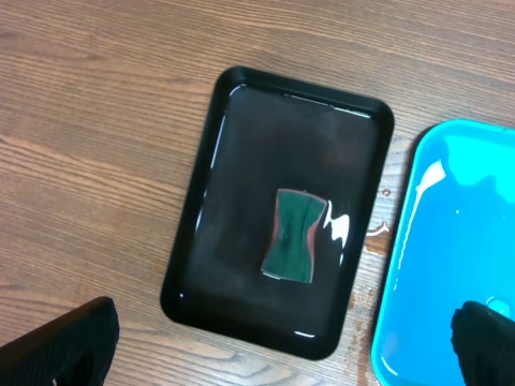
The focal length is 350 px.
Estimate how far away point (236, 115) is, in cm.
39.1
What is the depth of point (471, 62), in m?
0.39
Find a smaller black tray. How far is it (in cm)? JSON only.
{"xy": [237, 214], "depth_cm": 38.9}
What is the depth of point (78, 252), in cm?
40.0
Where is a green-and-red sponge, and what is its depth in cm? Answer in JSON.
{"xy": [294, 236], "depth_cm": 36.3}
